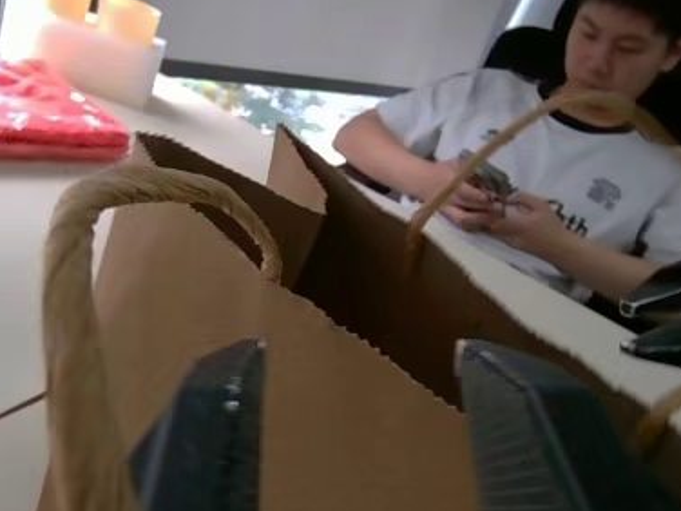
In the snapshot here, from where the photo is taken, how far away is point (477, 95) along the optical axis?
120.0 cm

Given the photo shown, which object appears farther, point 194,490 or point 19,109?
point 19,109

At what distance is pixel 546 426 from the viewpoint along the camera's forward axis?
0.073 meters

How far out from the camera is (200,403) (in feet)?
0.240

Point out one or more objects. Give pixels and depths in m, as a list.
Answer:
- seated person [560, 156]: 1.107 m

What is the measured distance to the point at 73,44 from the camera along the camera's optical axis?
0.671 m

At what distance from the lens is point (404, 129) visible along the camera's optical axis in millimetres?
1240

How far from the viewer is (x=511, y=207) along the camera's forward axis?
0.986 m

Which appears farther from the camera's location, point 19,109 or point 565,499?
point 19,109

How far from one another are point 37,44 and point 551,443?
69.6 centimetres

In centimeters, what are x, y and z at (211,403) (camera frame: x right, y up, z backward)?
(-1.4, -1.5, -7.3)

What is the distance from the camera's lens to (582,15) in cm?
104.8

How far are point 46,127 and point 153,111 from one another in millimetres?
236

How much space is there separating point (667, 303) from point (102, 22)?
2.284ft

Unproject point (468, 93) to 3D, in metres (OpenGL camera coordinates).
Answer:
(0.206, 0.262, -1.208)

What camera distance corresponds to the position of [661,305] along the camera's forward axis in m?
0.185
